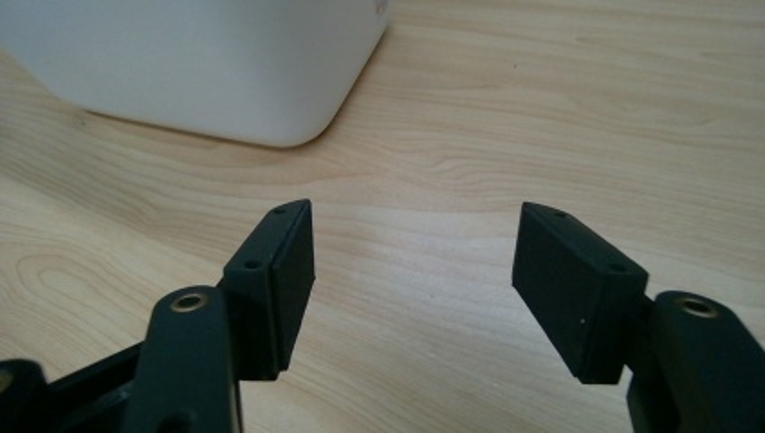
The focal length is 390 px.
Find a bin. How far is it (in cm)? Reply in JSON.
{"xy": [199, 62], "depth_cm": 20.0}
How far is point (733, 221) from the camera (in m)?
0.191
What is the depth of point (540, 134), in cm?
23.8
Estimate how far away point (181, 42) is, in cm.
19.1
